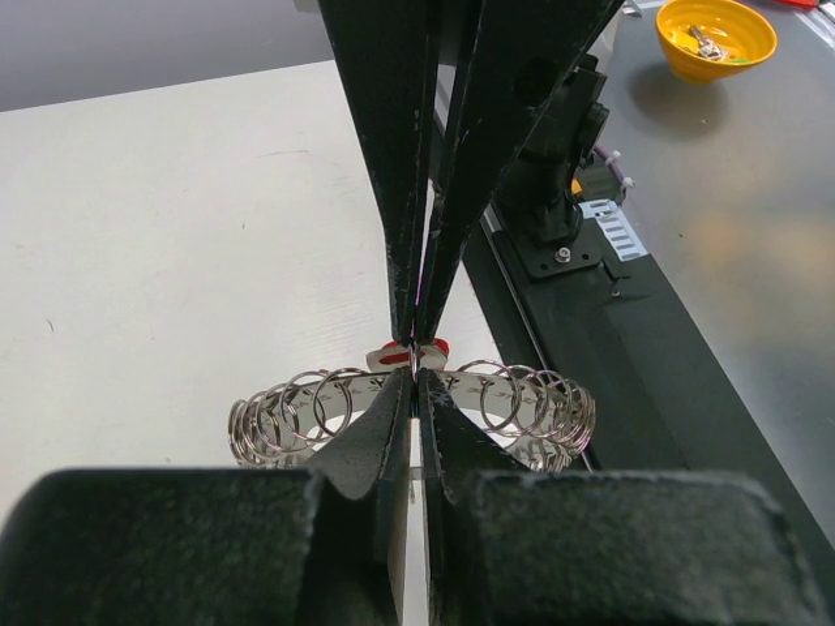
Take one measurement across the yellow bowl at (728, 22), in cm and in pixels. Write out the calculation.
Physical size ≈ 12.7 cm
Edges: (660, 41), (776, 41)
Size in the image = 776 - 660 = 116 px
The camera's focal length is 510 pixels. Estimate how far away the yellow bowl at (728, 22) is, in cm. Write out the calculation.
Depth = focal length × physical size / size in the image = 510 × 12.7 / 116 = 55.8 cm
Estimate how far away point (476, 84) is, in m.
0.094
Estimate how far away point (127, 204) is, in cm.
47.8
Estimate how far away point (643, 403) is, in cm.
38.9
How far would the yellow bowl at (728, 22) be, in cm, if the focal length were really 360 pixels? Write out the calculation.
Depth = focal length × physical size / size in the image = 360 × 12.7 / 116 = 39.4 cm
